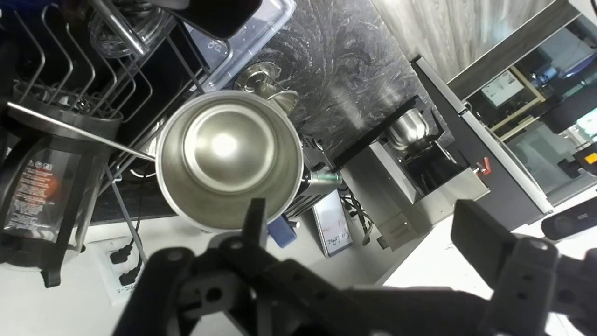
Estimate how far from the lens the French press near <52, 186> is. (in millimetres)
Around 343 mm.
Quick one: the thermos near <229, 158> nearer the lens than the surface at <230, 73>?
Yes.
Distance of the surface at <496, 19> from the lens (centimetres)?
Around 364.5 cm.
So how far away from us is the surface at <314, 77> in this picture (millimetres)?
Around 824 mm.
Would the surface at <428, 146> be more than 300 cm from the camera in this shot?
No.
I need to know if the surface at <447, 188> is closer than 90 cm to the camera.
No.
